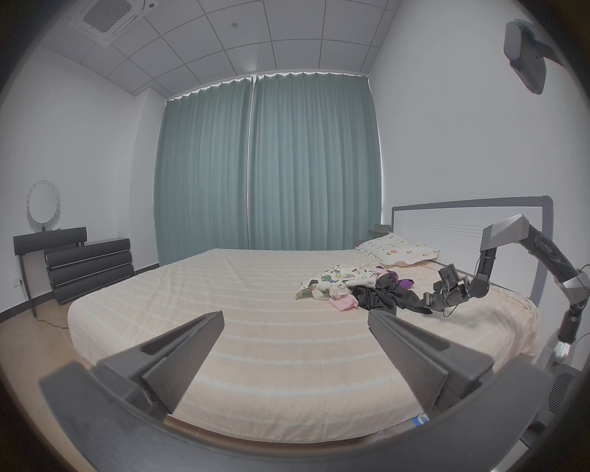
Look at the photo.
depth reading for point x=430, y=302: 1.3 ft
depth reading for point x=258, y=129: 5.9 ft
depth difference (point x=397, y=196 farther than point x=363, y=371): 3.9 ft
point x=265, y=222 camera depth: 6.4 ft
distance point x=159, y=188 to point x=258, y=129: 5.7 ft
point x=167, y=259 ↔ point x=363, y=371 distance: 9.3 ft
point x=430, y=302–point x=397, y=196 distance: 4.6 ft
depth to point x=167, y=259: 6.9 ft
